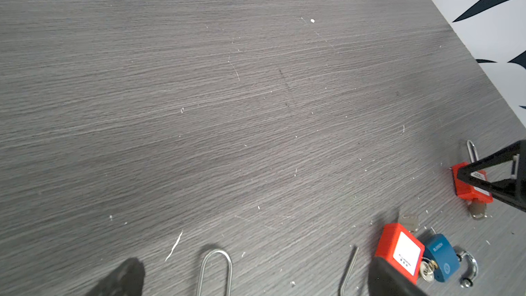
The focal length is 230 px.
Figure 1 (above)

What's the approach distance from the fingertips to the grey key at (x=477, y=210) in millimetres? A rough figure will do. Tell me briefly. 180 millimeters forward.
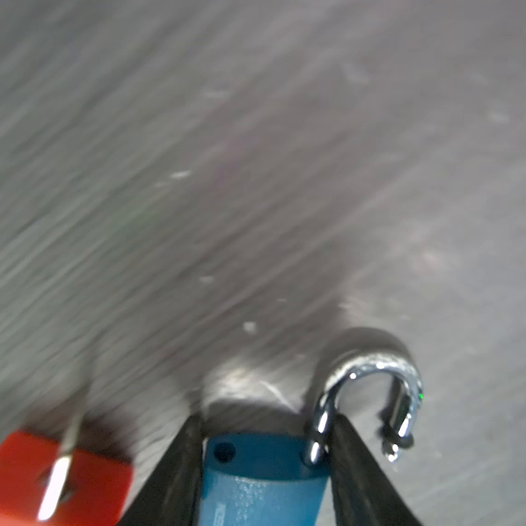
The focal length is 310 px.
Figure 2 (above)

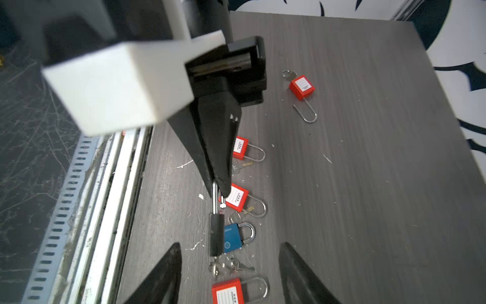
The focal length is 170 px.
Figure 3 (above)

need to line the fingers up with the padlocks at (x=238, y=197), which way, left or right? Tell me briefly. Right, that's it.
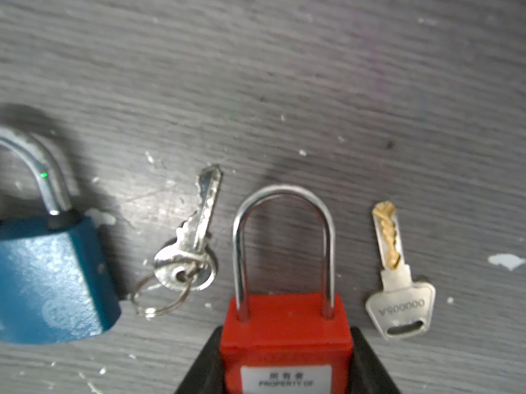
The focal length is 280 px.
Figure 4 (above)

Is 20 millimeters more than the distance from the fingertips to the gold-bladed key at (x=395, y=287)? No
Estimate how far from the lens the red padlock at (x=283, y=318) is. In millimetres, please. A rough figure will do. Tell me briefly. Somewhere near 85 millimeters.
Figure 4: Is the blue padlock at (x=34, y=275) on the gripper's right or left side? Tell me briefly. Left, judging by the image.
